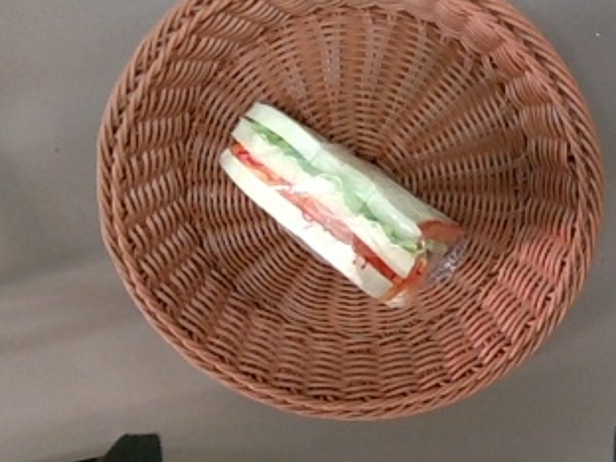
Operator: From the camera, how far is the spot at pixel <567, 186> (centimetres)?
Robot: 43.6 cm.
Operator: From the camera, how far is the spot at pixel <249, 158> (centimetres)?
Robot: 45.2 cm.
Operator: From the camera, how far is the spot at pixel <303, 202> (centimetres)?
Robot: 42.2 cm.
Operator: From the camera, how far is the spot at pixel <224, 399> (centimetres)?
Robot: 58.5 cm.
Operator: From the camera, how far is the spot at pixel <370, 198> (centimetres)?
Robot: 40.2 cm.
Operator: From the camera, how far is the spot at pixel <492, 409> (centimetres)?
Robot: 55.7 cm.
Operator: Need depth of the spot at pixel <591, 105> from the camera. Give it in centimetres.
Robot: 46.4 cm.
